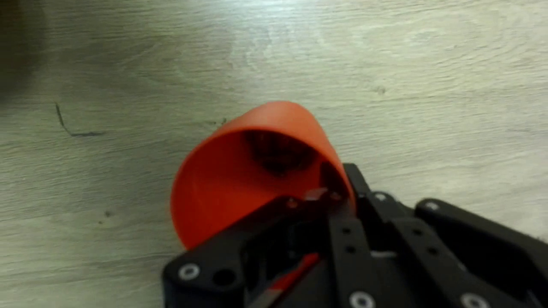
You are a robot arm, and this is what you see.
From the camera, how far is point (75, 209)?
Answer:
26.3 centimetres
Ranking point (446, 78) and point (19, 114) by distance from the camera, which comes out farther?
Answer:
Point (446, 78)
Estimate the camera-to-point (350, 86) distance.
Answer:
26.6 centimetres
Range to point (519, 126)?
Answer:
29.7 centimetres
